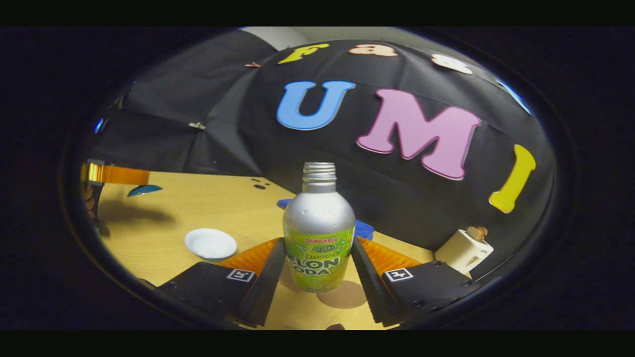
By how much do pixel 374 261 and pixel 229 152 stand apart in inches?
26.77

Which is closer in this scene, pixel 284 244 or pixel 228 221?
pixel 284 244

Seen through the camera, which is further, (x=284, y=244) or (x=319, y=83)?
(x=319, y=83)

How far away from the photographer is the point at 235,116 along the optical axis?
50.9 centimetres

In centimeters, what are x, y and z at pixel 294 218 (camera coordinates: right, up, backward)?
(-1.7, -3.0, -11.0)

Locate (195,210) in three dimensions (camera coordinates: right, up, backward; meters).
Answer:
(-0.244, -0.064, -0.238)

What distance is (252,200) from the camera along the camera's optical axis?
39.8cm

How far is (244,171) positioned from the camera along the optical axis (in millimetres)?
638

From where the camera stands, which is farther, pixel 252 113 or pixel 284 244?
pixel 252 113

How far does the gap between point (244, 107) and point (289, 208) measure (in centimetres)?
58.4

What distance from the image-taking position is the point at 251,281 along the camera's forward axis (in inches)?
2.54

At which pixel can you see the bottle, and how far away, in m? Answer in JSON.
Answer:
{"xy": [318, 233], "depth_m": 0.104}

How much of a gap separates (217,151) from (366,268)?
0.707 meters

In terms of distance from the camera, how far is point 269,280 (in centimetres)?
8.1

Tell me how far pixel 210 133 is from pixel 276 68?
0.404m

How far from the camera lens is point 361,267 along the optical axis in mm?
99

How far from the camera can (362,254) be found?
0.350 ft

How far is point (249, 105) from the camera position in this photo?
49.8 cm
